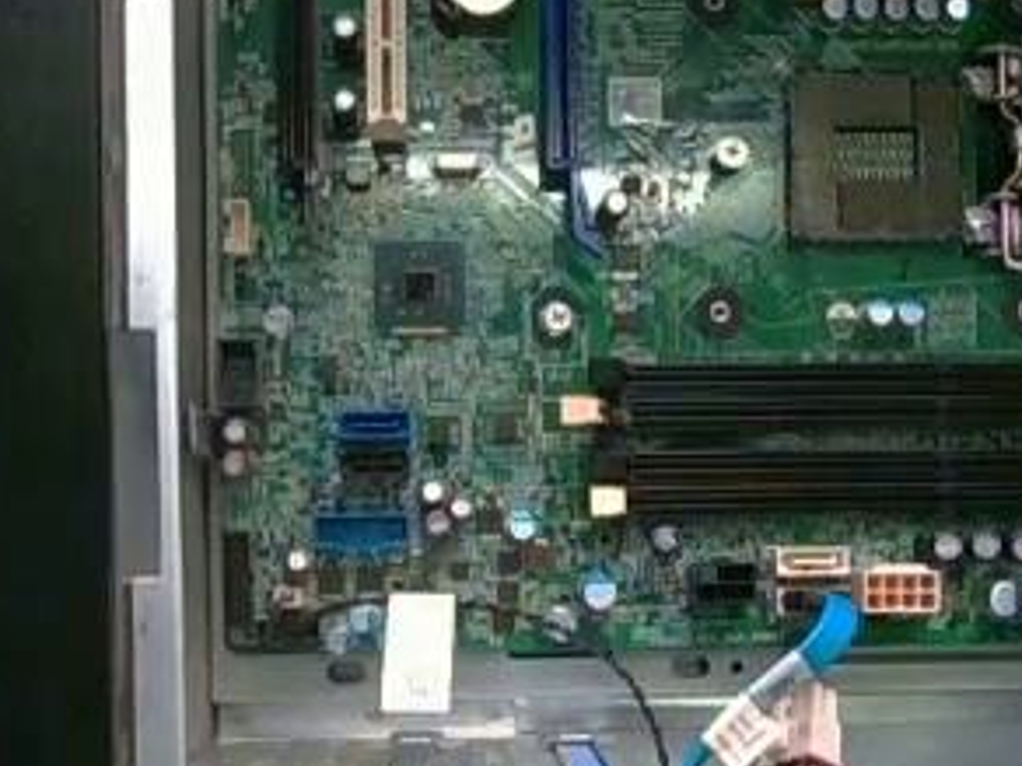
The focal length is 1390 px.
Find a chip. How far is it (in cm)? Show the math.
Location: (876, 155)
Opposite edges: (792, 157), (960, 157)
Span in pixels = 960 − 792 = 168 px
Real span ≈ 4.1 cm
Distance from the camera = focal length × real span / span in pixels = 1390 × 4.1 / 168 = 33.9 cm
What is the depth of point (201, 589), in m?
0.314
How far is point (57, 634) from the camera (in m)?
0.171
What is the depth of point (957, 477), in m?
0.329
